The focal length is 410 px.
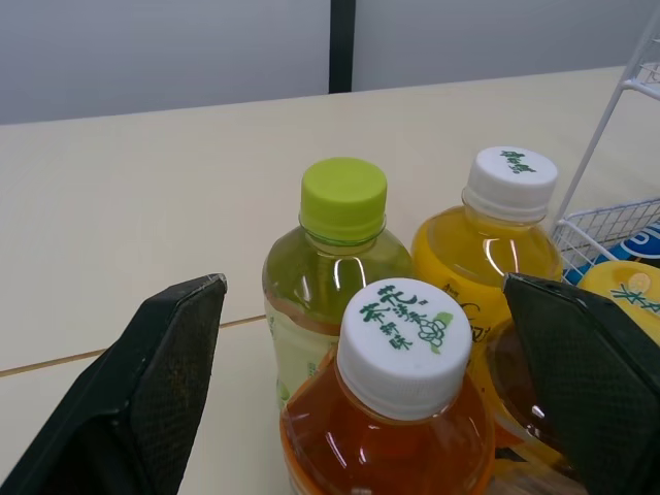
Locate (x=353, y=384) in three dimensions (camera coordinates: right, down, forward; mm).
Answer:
(5, 29, 86)

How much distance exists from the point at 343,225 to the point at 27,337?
268 millimetres

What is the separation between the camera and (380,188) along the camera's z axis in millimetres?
132

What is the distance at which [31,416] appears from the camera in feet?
0.774

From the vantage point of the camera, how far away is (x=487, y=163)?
0.472 feet

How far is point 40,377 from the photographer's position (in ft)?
0.833

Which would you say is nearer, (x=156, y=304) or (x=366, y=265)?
(x=156, y=304)

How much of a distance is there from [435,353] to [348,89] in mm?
719

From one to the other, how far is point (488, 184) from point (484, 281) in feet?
0.113

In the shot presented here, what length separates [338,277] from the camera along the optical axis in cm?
13.5

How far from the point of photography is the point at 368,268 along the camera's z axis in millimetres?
139

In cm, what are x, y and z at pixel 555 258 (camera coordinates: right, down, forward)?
(8.4, 0.3, 15.1)

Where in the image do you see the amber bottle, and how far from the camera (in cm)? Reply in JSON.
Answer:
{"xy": [397, 386], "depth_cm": 7.9}

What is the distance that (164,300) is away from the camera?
0.076 meters

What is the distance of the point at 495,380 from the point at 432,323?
0.046m

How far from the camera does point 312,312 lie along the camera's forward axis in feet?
0.443
